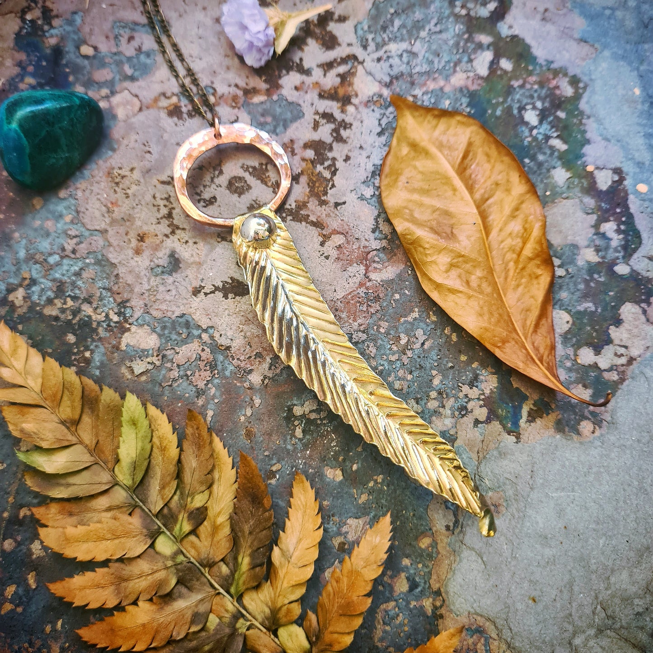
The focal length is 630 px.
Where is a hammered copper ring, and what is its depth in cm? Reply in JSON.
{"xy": [211, 142], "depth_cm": 12.9}
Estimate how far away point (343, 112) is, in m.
0.135
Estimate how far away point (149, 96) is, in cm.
13.3
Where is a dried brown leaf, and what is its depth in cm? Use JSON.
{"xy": [475, 234], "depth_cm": 12.3}
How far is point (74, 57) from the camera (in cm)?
13.1
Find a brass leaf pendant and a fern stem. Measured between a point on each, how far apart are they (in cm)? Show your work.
Brass leaf pendant: pixel (325, 336), depth ≈ 12.3 cm
Fern stem: pixel (157, 520), depth ≈ 11.3 cm
Offset across the image ≈ 4.5 cm
Depth offset = 12.3 - 11.3 = 1.0 cm
Distance = sqrt(offset across the image^2 + depth offset^2) = sqrt(4.5^2 + 1.0^2) = 4.6 cm
